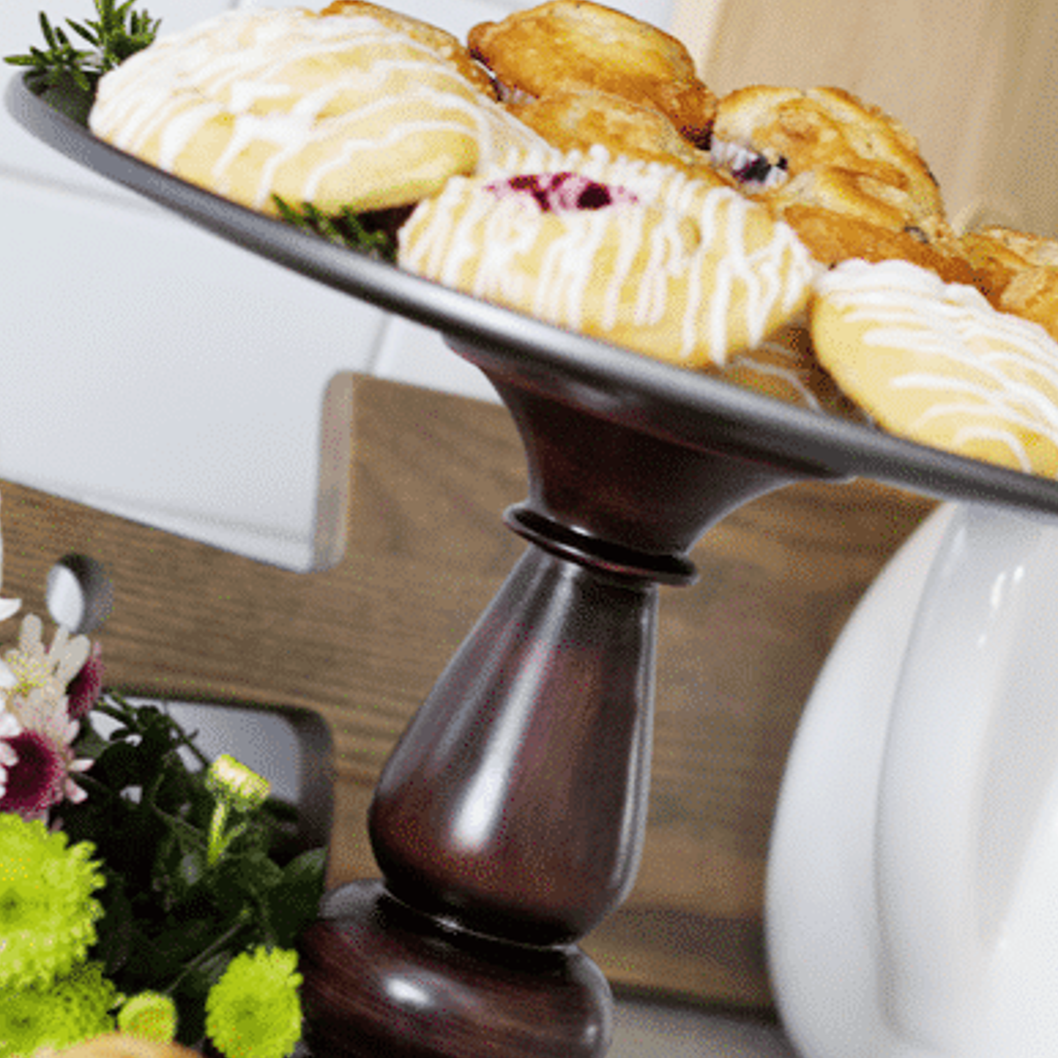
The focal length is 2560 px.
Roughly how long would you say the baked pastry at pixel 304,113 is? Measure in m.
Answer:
0.090 m
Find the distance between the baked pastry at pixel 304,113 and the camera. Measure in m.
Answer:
0.516 m
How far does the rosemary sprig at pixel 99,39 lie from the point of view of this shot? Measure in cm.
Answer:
60.6 cm
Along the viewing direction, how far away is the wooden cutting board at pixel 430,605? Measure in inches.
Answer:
30.3 in
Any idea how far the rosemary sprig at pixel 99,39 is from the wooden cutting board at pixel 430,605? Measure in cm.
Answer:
22.6 cm
